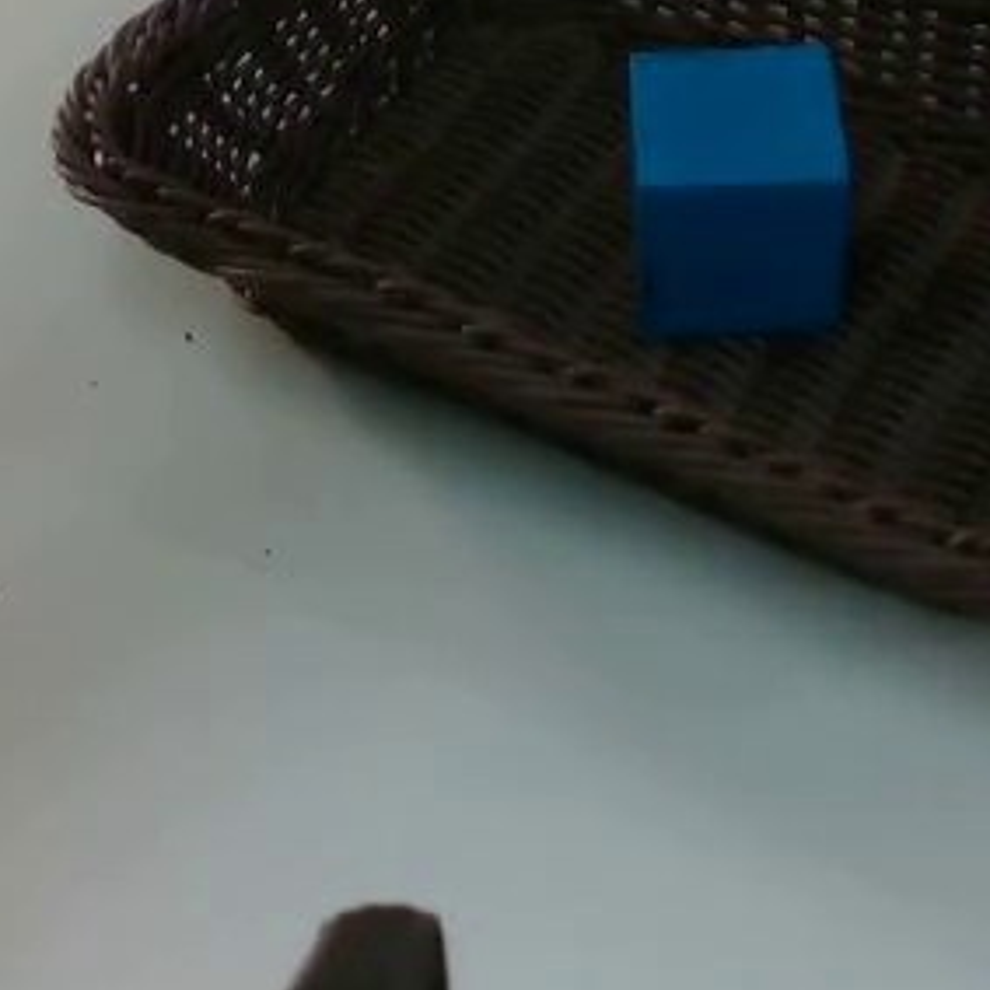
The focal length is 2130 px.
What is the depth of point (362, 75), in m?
0.591
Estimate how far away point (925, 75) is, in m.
0.564
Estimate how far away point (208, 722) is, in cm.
47.6
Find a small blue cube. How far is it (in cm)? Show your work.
Pixel: (743, 218)
Edge pixels: (735, 51), (749, 334)
Size in the image = √((749 - 735)² + (334 - 51)²) = 283 px
Physical size ≈ 6.9 cm
Distance = focal length · physical size / size in the image = 2130 · 6.9 / 283 = 51.9 cm
